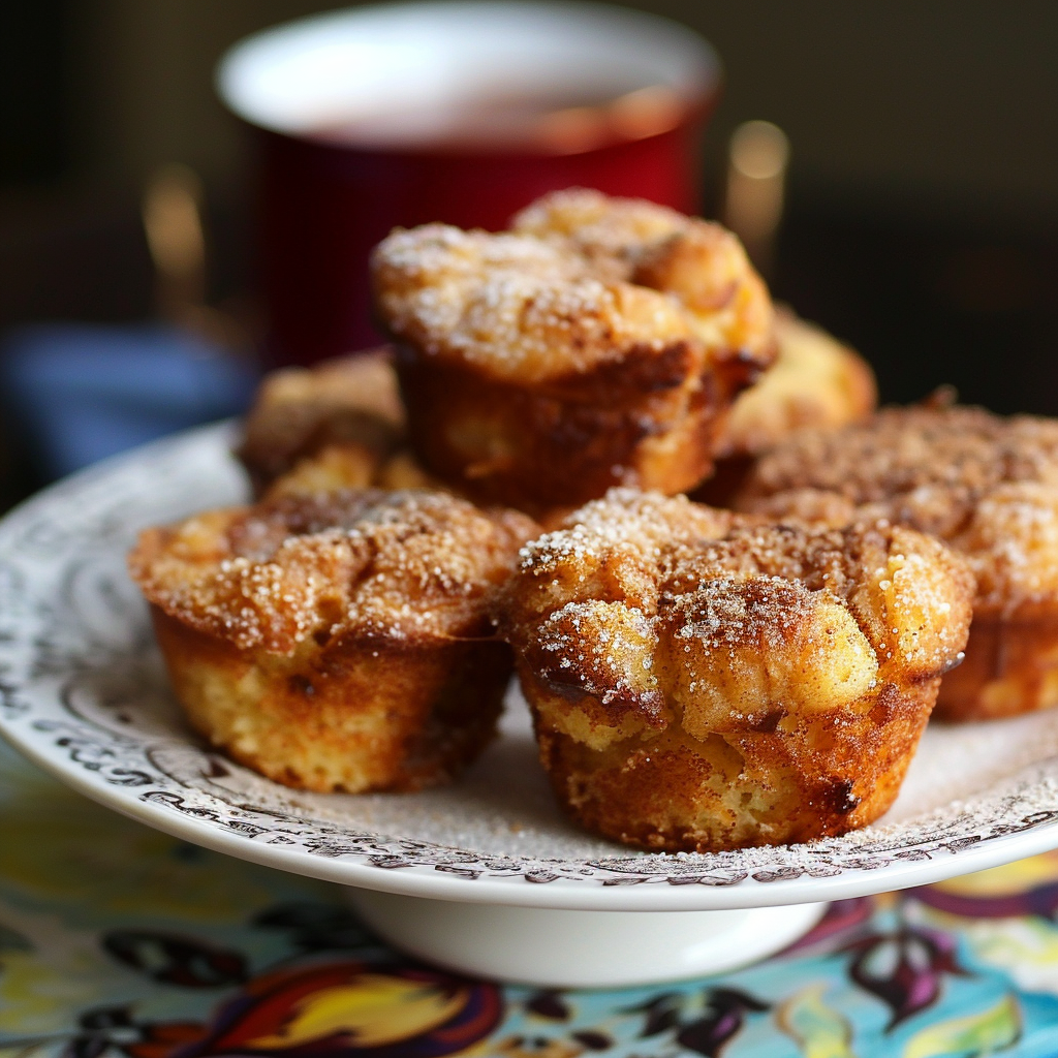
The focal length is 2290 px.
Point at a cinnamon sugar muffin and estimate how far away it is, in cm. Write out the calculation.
Position in the image: (732, 667)
Edges: (519, 671), (957, 658)
Size in the image = sqrt((957 - 519)^2 + (671 - 658)^2) = 438 px
True size: about 6.9 cm
Distance = focal length * true size / size in the image = 2290 * 6.9 / 438 = 36.1 cm
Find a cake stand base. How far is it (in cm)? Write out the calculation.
Position in the image: (580, 939)
Edges: (360, 914), (800, 935)
Size in the image = sqrt((800 - 360)^2 + (935 - 914)^2) = 441 px
True size: about 7.3 cm
Distance = focal length * true size / size in the image = 2290 * 7.3 / 441 = 37.9 cm
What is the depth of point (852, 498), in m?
0.416
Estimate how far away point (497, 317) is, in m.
0.398
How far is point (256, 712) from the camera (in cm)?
38.8
